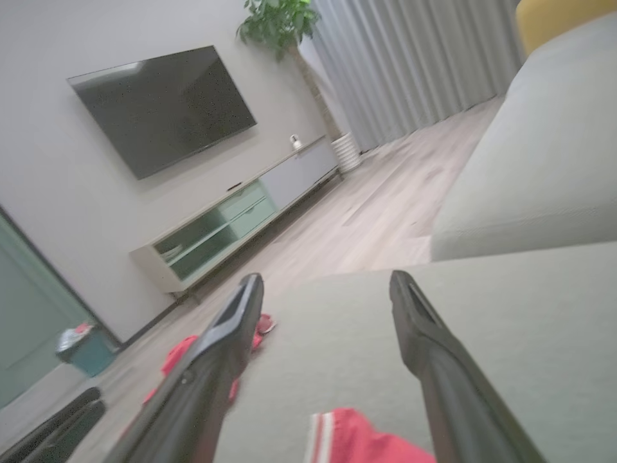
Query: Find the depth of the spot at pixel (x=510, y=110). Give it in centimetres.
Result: Close to 94 centimetres.
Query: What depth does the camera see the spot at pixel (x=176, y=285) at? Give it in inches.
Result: Depth: 85 inches.
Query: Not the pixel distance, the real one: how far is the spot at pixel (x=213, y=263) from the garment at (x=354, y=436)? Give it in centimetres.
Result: Estimated: 217 centimetres.
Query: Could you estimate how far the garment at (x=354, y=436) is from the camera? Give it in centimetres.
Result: I'd estimate 20 centimetres.
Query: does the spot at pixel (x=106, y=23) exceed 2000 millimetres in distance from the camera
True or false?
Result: true
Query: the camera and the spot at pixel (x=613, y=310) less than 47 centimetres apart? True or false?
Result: true
